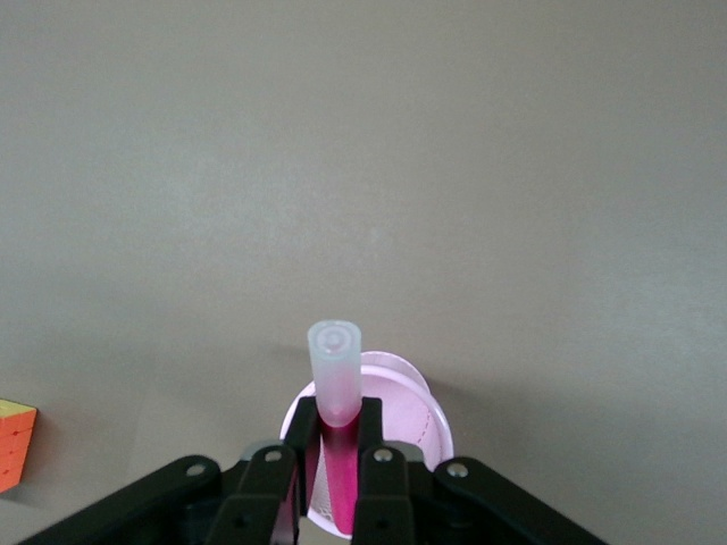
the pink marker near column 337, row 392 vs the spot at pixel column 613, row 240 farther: The spot at pixel column 613, row 240.
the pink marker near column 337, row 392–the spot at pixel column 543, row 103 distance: 28.8 centimetres.
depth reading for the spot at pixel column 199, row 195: 34.2 centimetres.
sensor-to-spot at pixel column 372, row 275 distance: 32.8 centimetres.
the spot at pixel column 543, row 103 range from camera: 32.7 centimetres.
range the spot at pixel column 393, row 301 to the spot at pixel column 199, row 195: 17.2 centimetres.
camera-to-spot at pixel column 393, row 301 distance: 32.6 centimetres.
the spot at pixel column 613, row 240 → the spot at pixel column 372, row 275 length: 17.7 centimetres.
